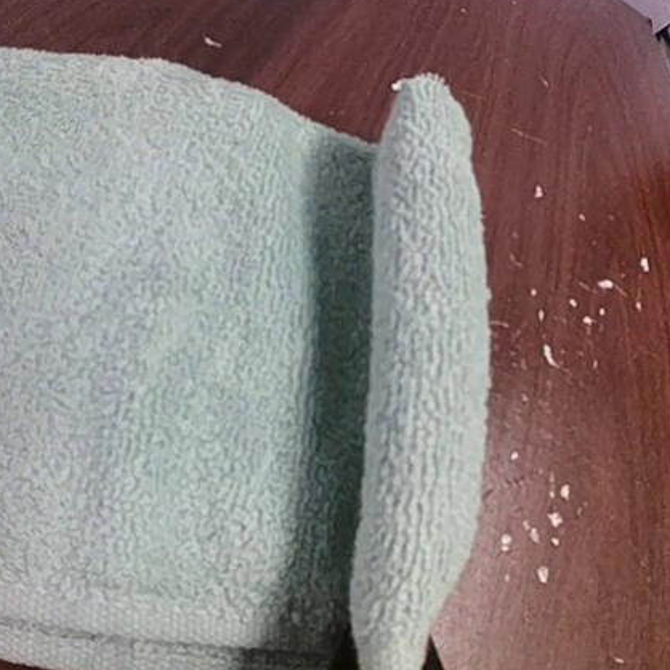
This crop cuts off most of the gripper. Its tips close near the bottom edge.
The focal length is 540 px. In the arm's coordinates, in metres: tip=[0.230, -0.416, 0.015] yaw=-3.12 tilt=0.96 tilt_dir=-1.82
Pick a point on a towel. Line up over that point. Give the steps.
Towel: at (172, 326)
Where the gripper would land: (372, 644)
Error right in the image ≈ -0.047 m
Error up in the image ≈ 0.053 m
Image right, in the arm's axes = (cos(yaw), sin(yaw)) = (cos(-3.12), sin(-3.12)) = (-1.000, -0.022)
Image up, in the arm's axes = (-sin(yaw), cos(yaw)) = (0.022, -1.000)
Move = error right × image right + error up × image up = -0.047 × (-1.000, -0.022) + 0.053 × (0.022, -1.000) = (0.048, -0.052) m
New position = tip + move = (0.230, -0.416) + (0.048, -0.052) = (0.278, -0.468) m
Length of the move = √(0.048² + (-0.052)²) = 0.071 m
Already lined up (within 0.02 m)? 0.071 ≥ 0.02, so no
